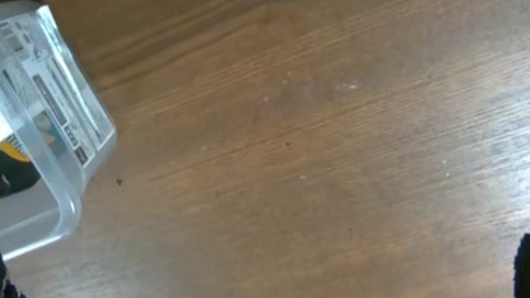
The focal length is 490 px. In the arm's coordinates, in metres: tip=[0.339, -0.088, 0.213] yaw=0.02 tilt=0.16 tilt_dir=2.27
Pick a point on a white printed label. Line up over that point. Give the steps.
White printed label: at (52, 86)
Spot straight below the gripper: (280, 43)
Gap right in the picture ≈ -0.126 m
Gap up in the picture ≈ -0.017 m
Picture right, in the arm's axes = (cos(yaw), sin(yaw)) = (cos(0.02), sin(0.02)) = (1.000, 0.020)
Picture up, in the arm's axes = (-sin(yaw), cos(yaw)) = (-0.020, 1.000)
Move = gap right × picture right + gap up × picture up = -0.126 × (1.000, 0.020) + (-0.017) × (-0.020, 1.000) = (-0.126, -0.020) m
New position = tip + move = (0.339, -0.088) + (-0.126, -0.020) = (0.213, -0.108) m
Length of the move = √((-0.126)² + (-0.020)²) = 0.128 m
Lined up already (within 0.02 m)? 0.128 ≥ 0.02, so no
